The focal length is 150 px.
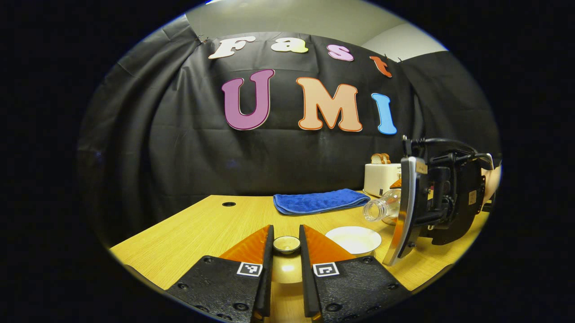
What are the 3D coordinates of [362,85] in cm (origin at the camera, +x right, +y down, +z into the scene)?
(43.2, -50.7, 61.5)

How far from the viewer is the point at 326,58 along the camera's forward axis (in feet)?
1.97

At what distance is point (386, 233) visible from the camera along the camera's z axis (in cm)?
22.0

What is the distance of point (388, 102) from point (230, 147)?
0.93m

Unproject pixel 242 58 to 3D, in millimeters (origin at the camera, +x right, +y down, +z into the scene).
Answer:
(-240, -671, 563)

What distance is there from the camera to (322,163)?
0.63 m

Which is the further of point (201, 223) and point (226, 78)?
point (226, 78)

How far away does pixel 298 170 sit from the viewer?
0.62 meters

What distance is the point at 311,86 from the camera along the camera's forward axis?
1.960 ft

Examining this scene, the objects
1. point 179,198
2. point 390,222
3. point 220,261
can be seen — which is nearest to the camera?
point 220,261

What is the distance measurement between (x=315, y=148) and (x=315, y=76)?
0.43 metres

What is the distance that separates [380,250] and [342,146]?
0.54 metres

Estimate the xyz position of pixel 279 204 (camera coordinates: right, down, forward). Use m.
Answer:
(-0.020, 0.144, 0.436)

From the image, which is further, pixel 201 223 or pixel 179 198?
pixel 179 198

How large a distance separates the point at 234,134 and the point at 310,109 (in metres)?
0.36

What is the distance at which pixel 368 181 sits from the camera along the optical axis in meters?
0.59

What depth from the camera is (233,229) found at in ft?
0.96

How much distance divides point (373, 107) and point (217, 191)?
94.7 centimetres

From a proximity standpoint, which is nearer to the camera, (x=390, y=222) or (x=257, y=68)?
(x=390, y=222)

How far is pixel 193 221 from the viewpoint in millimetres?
307

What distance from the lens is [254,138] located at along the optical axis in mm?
609

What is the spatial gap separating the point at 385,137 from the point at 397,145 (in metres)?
0.10

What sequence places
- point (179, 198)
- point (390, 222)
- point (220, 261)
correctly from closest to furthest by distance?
point (220, 261) → point (390, 222) → point (179, 198)
